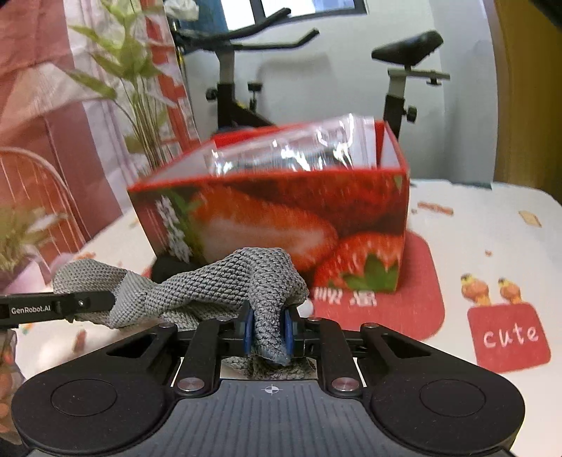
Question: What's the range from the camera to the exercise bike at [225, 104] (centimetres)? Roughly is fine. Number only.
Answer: 84

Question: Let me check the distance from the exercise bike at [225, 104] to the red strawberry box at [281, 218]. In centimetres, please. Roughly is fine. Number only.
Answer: 79

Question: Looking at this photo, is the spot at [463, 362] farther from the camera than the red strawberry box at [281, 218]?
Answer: No

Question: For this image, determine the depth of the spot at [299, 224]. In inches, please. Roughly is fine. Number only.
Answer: 9

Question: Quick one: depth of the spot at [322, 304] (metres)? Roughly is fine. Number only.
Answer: 0.25

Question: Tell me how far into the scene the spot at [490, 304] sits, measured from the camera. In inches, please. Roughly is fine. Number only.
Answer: 7

